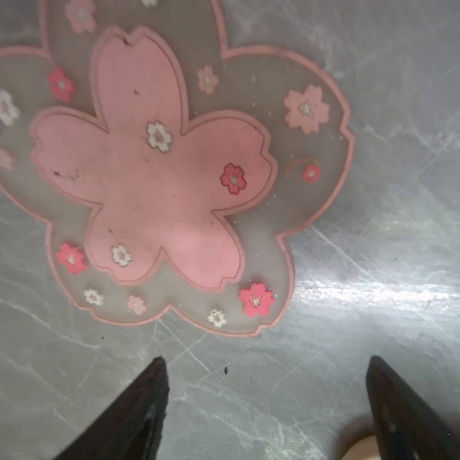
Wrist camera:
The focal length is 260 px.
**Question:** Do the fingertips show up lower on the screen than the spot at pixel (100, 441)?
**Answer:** no

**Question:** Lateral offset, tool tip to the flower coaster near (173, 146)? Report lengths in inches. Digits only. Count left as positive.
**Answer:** 1.4

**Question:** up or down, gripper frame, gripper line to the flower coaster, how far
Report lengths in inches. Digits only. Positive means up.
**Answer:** 2.7

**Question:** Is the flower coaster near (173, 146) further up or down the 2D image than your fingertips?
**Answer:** up

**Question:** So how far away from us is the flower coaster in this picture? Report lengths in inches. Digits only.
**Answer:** 4.0

